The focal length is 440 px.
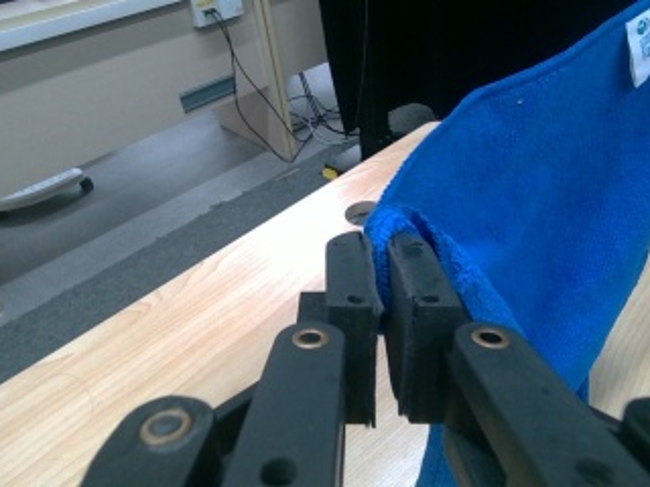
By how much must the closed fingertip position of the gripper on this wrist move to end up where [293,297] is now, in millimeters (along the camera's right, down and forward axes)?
(-42, 46, 324)

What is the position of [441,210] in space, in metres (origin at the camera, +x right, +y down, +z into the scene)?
(0.039, -0.011, 0.147)

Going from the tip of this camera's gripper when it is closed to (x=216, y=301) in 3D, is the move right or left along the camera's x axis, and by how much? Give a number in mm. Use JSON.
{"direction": "left", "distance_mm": 120}

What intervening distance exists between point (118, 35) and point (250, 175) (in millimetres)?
675

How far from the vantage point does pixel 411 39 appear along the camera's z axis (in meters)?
1.503

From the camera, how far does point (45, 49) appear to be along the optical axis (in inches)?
46.01

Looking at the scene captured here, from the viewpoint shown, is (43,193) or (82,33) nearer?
(82,33)

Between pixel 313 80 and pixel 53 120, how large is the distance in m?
1.234

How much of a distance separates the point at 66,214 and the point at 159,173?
0.388 meters

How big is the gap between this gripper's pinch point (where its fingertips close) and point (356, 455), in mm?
246

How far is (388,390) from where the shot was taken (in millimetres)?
347

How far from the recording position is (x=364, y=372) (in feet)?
0.261

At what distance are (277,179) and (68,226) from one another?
2.622ft

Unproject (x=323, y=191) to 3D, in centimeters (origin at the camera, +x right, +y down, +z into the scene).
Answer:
(-0.1, -6.7, 57.4)

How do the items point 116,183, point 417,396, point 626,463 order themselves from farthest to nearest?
point 116,183, point 417,396, point 626,463

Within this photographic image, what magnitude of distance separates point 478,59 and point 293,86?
0.967 meters

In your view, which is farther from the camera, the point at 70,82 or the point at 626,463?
the point at 70,82

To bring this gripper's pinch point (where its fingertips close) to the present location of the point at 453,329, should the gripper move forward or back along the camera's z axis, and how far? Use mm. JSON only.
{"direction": "back", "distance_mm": 38}

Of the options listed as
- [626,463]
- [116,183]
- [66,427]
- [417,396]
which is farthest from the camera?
[116,183]

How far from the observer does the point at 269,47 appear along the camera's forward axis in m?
1.559

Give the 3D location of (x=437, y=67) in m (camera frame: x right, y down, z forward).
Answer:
(0.376, -0.585, 1.459)

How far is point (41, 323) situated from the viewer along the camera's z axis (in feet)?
4.190

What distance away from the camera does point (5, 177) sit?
123.5cm

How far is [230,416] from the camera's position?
0.066 metres

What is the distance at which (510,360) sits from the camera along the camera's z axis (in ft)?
0.209

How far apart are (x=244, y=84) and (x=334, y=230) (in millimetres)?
1271

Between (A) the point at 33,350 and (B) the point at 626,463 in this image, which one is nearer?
(B) the point at 626,463
